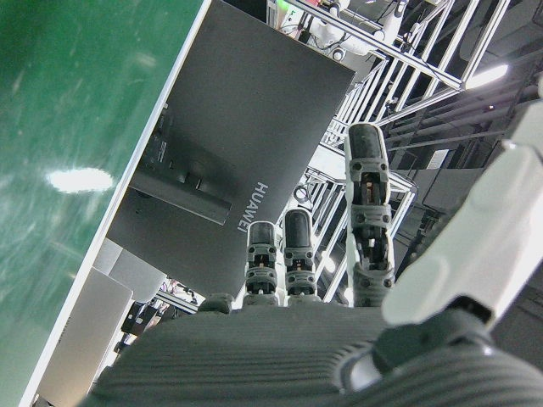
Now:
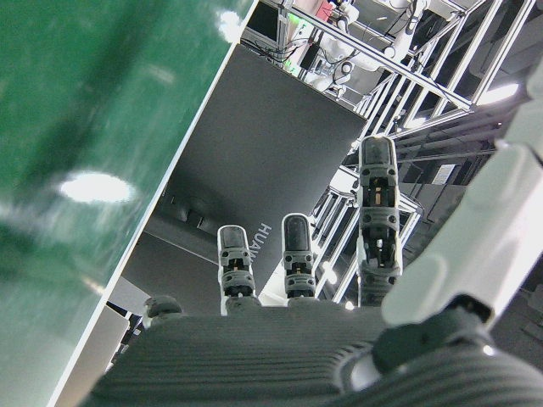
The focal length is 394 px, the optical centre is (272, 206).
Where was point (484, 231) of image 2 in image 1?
moved
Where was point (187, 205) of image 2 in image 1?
[185, 169]
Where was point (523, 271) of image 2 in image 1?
on the gripper
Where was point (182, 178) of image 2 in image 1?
[180, 142]
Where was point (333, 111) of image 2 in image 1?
[324, 64]
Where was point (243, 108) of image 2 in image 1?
[237, 66]
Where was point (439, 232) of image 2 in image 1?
on the gripper
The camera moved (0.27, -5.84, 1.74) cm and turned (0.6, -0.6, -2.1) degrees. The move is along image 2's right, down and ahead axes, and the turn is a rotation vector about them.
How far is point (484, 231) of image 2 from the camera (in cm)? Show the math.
In image 1: it moved, so can't triangulate
Estimated depth: about 7.2 cm
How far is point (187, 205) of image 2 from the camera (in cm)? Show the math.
In image 1: (185, 169)
Lens distortion: small
Corrected for the turn = (185, 169) rotated by (-0.6, 0.6, 2.1) degrees = (191, 170)
Parallax in y = 170 - 205 = -35 px
Pixels from centre = 170 - 206 = -36 px
Depth = (focal length * move down - pixels from centre * move ahead) / parallax = (394 * (-5.84) - (-36) * 1.74) / (-35) = (-2300.96 - (-62.64)) / (-35) = -2238.32 / (-35) = 64.0 cm
